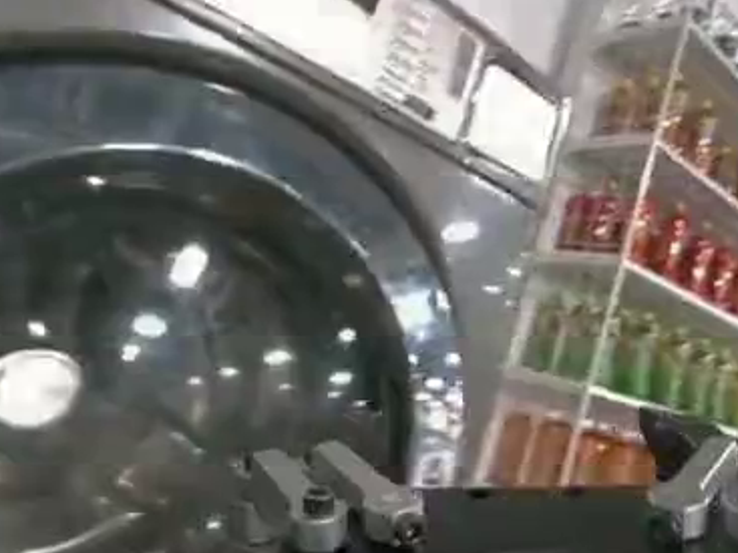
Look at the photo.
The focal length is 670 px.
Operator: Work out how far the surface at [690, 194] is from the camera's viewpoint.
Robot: Approximately 71.0 inches.
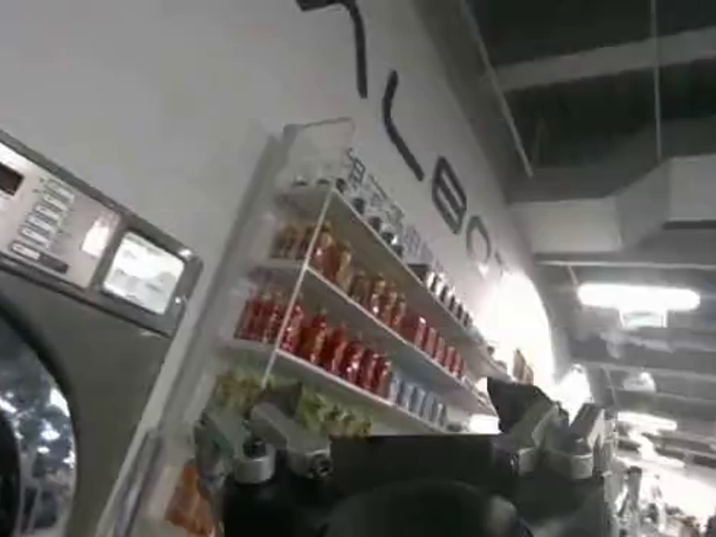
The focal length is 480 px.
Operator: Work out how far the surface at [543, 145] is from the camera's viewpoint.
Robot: Approximately 202.8 inches.
